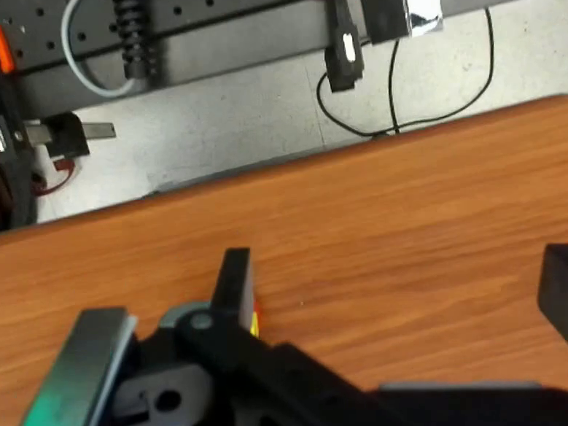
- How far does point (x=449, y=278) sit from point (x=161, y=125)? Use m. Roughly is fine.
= 0.90
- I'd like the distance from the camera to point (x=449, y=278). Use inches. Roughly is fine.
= 16
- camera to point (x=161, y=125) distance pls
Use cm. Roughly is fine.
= 119
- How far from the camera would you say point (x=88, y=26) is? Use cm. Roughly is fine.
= 41
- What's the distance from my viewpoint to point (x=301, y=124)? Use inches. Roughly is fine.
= 46
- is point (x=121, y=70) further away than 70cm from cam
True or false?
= false
